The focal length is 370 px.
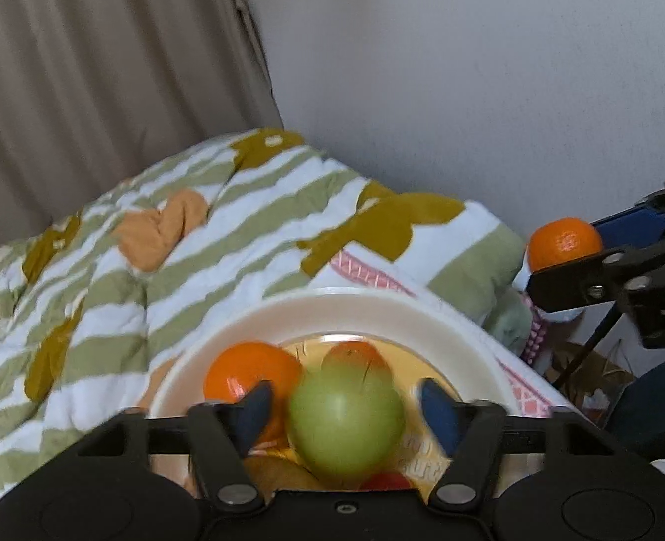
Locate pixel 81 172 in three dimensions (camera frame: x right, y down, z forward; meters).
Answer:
(-0.837, -0.344, 1.005)

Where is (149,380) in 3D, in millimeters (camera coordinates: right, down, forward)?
(-256, 147, 455)

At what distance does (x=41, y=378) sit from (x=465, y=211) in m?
0.722

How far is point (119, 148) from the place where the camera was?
1053mm

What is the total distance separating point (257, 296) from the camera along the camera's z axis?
0.483 meters

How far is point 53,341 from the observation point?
0.522m

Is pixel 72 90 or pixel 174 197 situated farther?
pixel 72 90

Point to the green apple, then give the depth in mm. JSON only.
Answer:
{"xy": [346, 429], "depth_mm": 143}

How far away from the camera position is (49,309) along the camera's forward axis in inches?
24.13

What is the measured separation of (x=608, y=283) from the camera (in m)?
0.098

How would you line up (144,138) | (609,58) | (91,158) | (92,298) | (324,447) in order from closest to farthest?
1. (324,447)
2. (609,58)
3. (92,298)
4. (91,158)
5. (144,138)

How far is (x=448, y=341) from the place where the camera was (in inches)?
7.88

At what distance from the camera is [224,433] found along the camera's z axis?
0.278ft

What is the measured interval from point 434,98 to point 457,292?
1.499 feet

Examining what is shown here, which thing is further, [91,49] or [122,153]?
[122,153]

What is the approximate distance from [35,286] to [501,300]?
3.329ft

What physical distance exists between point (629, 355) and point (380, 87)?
0.772 metres

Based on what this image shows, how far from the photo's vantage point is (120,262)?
2.002 feet
